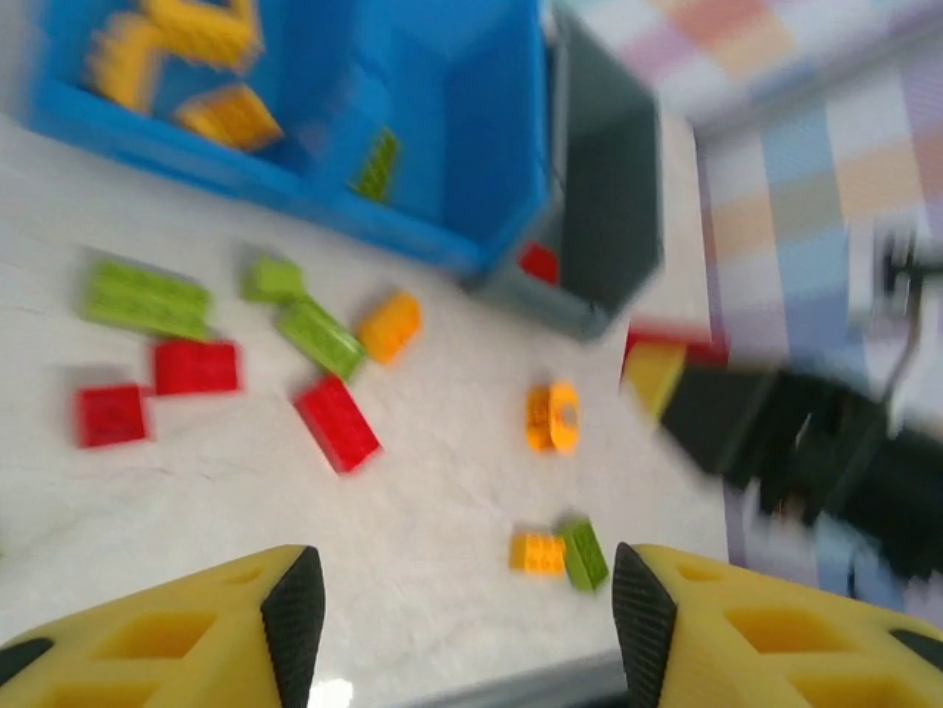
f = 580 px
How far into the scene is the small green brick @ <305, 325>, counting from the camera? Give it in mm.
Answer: It's roughly 394 mm from the lens.
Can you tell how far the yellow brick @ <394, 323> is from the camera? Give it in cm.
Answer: 41.6 cm.
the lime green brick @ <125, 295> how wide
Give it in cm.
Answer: That'd be about 3.3 cm.
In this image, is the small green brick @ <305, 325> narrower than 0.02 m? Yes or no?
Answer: No.
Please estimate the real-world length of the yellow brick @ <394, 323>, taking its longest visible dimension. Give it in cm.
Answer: Roughly 5.2 cm at its longest.
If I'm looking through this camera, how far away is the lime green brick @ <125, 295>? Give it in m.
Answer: It's about 0.315 m away.
